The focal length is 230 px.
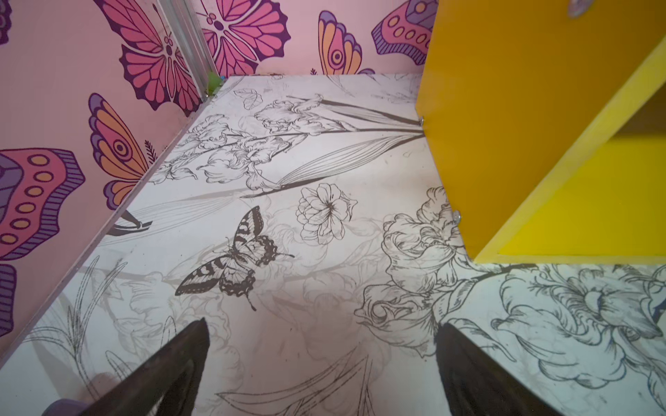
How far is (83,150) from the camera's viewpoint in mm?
262

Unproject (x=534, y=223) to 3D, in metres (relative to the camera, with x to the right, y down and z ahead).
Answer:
(0.160, 0.014, 0.174)

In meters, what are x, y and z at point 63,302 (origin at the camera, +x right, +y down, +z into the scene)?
(-0.201, 0.073, 0.183)

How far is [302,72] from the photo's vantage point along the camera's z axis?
41.5cm

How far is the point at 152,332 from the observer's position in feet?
0.538

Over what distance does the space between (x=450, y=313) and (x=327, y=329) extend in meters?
0.082

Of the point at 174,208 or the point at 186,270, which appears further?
the point at 174,208

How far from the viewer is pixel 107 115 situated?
0.933 feet

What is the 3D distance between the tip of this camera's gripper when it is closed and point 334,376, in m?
0.065

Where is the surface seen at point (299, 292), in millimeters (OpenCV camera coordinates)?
(-15, 61, 172)

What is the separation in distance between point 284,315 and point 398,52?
0.390 m

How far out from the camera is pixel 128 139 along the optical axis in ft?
1.023

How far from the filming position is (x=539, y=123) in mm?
110

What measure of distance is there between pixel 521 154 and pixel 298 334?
163mm

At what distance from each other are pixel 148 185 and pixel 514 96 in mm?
320

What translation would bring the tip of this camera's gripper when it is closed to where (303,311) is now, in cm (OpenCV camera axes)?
(-1.1, 2.0, 6.9)

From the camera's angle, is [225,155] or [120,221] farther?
[225,155]

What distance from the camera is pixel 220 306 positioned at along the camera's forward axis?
171 mm

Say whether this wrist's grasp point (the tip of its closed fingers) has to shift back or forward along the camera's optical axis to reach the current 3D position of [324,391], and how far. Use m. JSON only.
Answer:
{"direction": "forward", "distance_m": 0.042}

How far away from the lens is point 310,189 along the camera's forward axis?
232mm

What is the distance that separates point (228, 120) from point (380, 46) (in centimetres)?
25.7

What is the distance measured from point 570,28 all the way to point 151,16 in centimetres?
45.7

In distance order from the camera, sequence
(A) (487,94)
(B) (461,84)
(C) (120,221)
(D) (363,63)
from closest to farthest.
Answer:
(A) (487,94) → (B) (461,84) → (C) (120,221) → (D) (363,63)

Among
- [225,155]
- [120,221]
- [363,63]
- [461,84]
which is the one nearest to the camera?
[461,84]

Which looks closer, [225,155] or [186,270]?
[186,270]

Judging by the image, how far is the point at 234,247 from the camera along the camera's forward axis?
199 mm

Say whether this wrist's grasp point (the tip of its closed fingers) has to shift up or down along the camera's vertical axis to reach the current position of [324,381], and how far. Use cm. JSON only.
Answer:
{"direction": "down", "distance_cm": 4.8}
